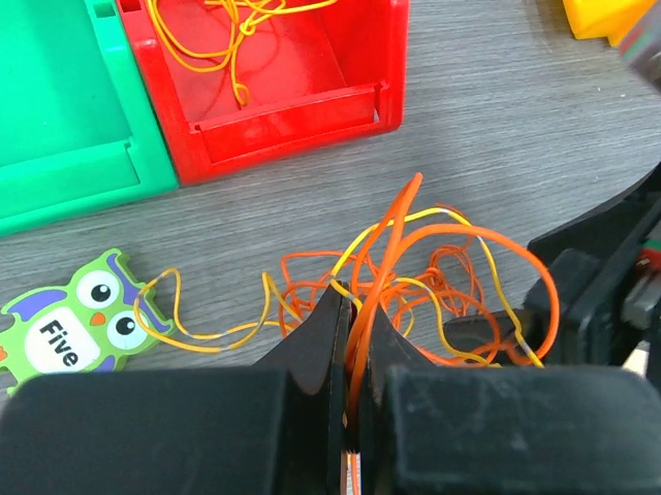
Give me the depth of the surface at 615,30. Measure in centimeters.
31.2 cm
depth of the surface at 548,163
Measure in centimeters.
29.4 cm
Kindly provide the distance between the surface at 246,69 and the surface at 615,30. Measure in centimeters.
27.0 cm
